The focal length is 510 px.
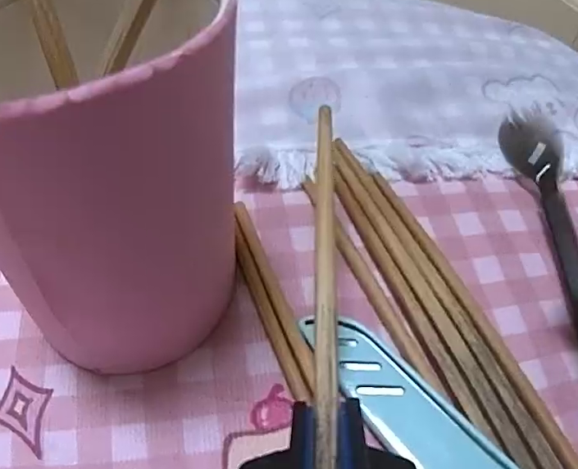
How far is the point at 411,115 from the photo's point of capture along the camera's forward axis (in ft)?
0.831

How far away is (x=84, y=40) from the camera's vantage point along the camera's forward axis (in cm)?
13.2

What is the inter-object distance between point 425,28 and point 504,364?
0.802 feet

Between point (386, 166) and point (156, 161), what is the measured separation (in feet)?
0.480

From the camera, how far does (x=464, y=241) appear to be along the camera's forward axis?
20.7 cm

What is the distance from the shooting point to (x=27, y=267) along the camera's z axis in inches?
4.38

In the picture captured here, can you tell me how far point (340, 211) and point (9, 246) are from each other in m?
0.137

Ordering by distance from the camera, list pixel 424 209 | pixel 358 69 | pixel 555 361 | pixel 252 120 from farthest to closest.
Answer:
pixel 358 69, pixel 252 120, pixel 424 209, pixel 555 361

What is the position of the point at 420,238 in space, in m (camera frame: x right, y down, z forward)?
(0.053, 0.001, 0.201)

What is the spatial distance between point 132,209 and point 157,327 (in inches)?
2.03

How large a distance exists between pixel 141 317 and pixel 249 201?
0.087m

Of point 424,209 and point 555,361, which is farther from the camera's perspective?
point 424,209

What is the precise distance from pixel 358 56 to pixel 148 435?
0.235 metres

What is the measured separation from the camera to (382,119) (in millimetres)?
250

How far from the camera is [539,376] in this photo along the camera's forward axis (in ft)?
0.553

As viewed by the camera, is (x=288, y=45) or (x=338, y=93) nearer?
(x=338, y=93)

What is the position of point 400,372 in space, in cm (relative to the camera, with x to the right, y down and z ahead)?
(3.7, 4.6, 16.2)

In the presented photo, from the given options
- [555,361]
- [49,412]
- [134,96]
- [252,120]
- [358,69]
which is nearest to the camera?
[134,96]

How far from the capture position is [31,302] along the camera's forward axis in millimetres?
130

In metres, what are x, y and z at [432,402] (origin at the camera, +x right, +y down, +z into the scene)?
(0.047, 0.055, 0.154)

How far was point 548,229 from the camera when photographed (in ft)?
0.707

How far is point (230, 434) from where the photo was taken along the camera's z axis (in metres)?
0.151

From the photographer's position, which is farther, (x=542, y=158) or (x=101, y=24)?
(x=542, y=158)
